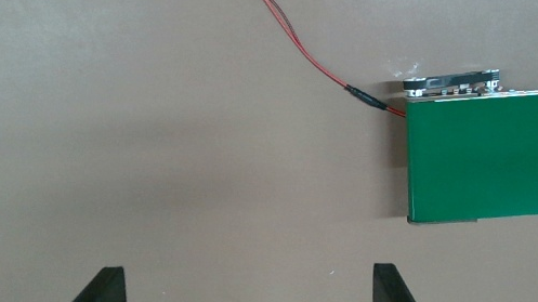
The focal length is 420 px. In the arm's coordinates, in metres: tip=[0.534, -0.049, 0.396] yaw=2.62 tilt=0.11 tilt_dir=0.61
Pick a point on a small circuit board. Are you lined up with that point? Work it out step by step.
Small circuit board: at (471, 83)
Spot straight below the gripper: (285, 105)
Gap right in the picture ≈ 0.225 m
Gap up in the picture ≈ 0.032 m
Picture right, in the arm's axes = (cos(yaw), sin(yaw)) = (cos(2.62), sin(2.62)) = (-0.867, 0.498)
Picture up, in the arm's axes = (-sin(yaw), cos(yaw)) = (-0.498, -0.867)
Move = gap right · picture right + gap up · picture up = 0.225 · (-0.867, 0.498) + 0.032 · (-0.498, -0.867) = (-0.211, 0.084) m
Goal = tip + move = (0.534, -0.049) + (-0.211, 0.084) = (0.323, 0.035) m
Length of the move = √((-0.211)² + 0.084²) = 0.227 m
Lined up (within 0.02 m)? 0.227 ≥ 0.02, so no
